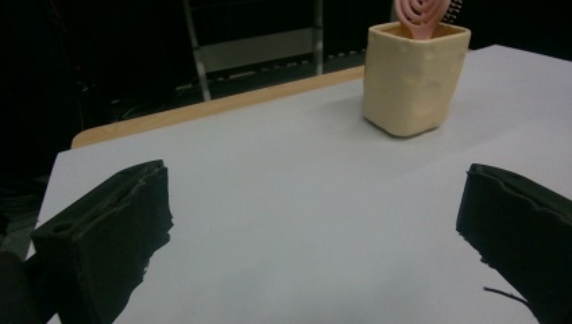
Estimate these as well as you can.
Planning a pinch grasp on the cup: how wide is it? 0.097 m
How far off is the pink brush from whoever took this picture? 0.314 m
